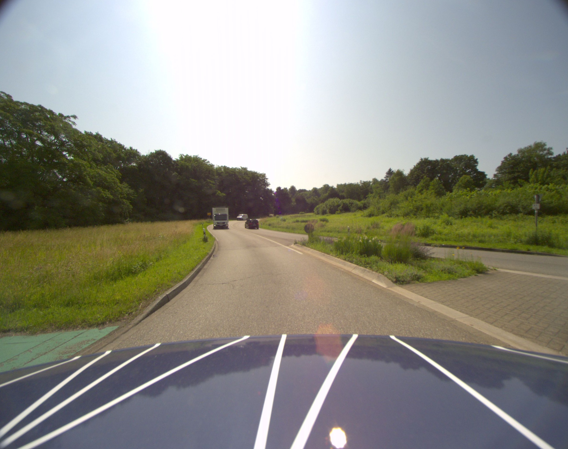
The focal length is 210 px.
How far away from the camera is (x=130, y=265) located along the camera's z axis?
618 cm

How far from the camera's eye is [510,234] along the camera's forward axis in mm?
11500

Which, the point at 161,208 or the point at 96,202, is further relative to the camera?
the point at 161,208

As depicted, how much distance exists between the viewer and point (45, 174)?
2913 cm

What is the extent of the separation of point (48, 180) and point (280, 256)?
3820cm

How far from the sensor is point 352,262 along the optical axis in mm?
6864

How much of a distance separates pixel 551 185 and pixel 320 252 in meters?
36.5

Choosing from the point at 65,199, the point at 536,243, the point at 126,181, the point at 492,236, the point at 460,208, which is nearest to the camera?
the point at 536,243

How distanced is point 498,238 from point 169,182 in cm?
7203

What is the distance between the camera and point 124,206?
1784 inches

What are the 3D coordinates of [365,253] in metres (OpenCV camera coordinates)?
(2.96, 1.04, 7.56)

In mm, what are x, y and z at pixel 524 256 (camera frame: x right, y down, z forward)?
(10312, 1359, 8959)

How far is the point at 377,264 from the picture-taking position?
6.44 m

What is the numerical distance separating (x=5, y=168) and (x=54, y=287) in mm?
37828

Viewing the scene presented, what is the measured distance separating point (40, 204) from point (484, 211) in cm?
5309

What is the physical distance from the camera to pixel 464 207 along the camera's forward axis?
20.6 m

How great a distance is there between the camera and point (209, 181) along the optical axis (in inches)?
2786

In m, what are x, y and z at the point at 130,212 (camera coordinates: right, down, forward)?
(-36.07, -2.84, 49.69)

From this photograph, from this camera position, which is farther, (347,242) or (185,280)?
(347,242)

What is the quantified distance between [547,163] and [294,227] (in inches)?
3418

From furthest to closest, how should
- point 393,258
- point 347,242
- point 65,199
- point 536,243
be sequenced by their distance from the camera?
point 65,199
point 536,243
point 347,242
point 393,258

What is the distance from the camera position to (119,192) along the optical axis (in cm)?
4502
